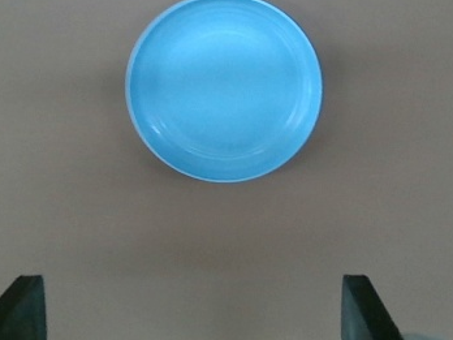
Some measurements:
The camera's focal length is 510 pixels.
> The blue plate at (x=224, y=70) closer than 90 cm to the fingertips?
yes
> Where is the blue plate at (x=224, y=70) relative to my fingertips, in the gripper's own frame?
right by 0.7 cm / up by 5.6 cm / forward by 36.2 cm
